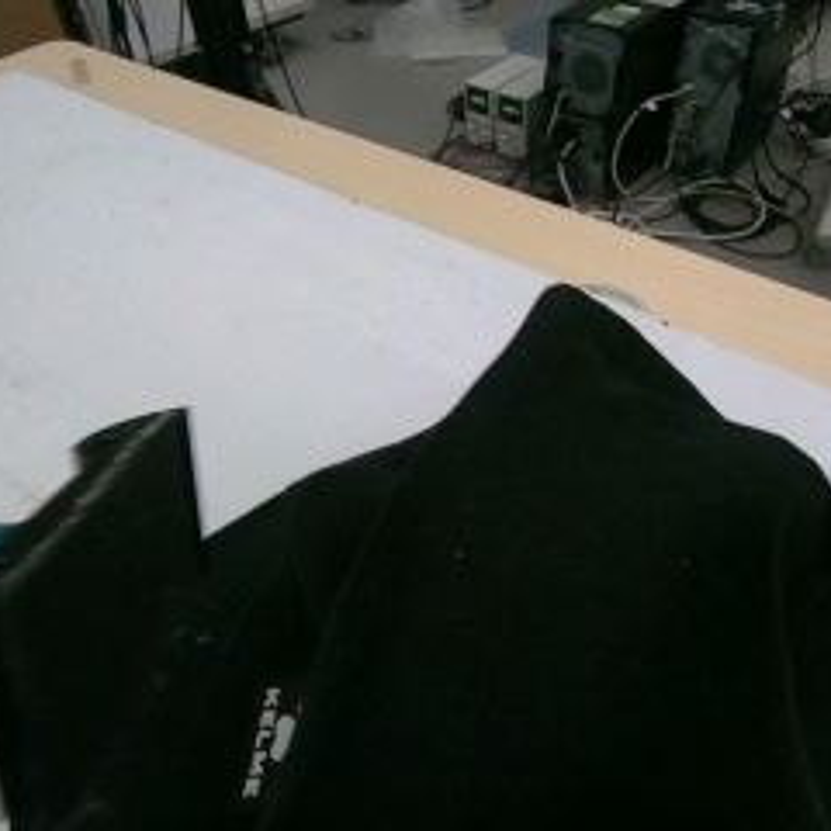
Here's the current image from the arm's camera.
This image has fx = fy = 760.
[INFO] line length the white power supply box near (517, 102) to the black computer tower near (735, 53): 0.47 metres
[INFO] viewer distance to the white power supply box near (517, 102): 1.72 metres
